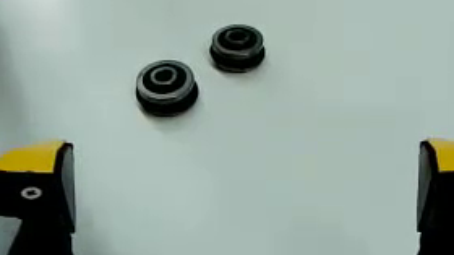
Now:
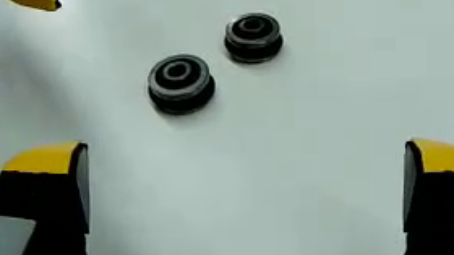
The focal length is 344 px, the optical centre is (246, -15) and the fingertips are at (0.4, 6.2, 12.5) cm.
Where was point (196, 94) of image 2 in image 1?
[181, 99]
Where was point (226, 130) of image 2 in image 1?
[210, 137]
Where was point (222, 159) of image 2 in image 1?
[204, 163]
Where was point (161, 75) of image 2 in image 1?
[148, 79]
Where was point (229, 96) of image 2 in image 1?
[213, 103]
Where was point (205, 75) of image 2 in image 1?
[190, 81]
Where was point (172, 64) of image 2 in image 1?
[159, 68]
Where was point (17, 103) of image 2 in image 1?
[6, 97]
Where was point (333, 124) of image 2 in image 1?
[309, 136]
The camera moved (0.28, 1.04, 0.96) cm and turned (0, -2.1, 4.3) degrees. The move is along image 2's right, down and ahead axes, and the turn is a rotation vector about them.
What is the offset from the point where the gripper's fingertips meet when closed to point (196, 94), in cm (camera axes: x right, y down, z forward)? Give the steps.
Same point in image 1: (181, 99)
Lens distortion: small
Without the rotation = (181, 99) rotated by (0, 2.1, -4.3) degrees = (203, 102)
Disparity in y = 102 − 94 = 8 px, too small to triangulate
Depth ≈ 20.4 cm
Right of the camera ≈ -3.1 cm
Down from the camera ≈ 6.7 cm
From the fingertips = (right, down, depth) − fingertips = (-3.1, 6.7, 20.4) − (0.4, 6.2, 12.5) = (-3.5, 0.5, 7.9) cm
Would the fingertips close on that exact spot? no
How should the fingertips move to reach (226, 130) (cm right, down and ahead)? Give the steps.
Same point in image 1: (210, 137)
Lens distortion: too large to triangulate
Depth ≈ 19.5 cm
Right of the camera ≈ -1.2 cm
Down from the camera ≈ 8.8 cm
From the fingertips = (right, down, depth) − fingertips = (-1.2, 8.8, 19.5) − (0.4, 6.2, 12.5) = (-1.6, 2.6, 7.0) cm
Would the fingertips close on that exact spot? no
